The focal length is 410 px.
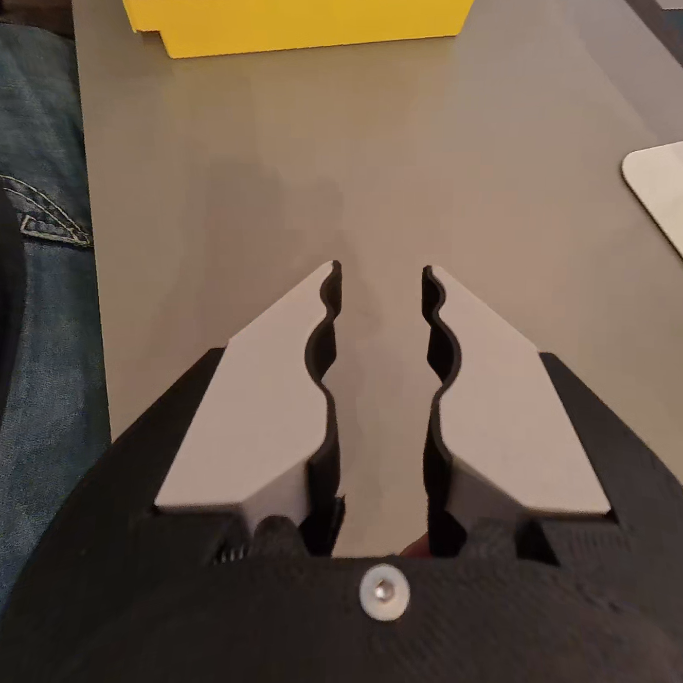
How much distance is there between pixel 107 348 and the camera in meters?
0.246

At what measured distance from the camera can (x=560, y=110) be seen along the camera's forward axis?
349 millimetres

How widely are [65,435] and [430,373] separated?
21.6 centimetres

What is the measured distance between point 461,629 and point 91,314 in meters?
0.297

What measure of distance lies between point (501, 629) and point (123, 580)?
0.048 metres

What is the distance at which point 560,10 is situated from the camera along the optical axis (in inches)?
15.94

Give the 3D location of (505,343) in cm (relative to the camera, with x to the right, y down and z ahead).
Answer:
(3.9, 0.0, 9.3)

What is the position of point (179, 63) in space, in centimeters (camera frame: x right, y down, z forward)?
(-12.6, -22.4, 32.8)

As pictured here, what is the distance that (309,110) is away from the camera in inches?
12.66

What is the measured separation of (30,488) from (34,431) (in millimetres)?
30

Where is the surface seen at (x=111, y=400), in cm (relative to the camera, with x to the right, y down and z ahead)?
(-11.8, 2.9, 23.7)

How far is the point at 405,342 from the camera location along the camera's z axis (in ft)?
0.851

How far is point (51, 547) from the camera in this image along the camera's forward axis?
0.212ft

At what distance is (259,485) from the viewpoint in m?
0.069

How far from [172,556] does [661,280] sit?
0.360m

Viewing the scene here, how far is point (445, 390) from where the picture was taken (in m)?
0.083

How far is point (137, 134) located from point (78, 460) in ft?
0.716

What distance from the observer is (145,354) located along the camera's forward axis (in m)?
0.246
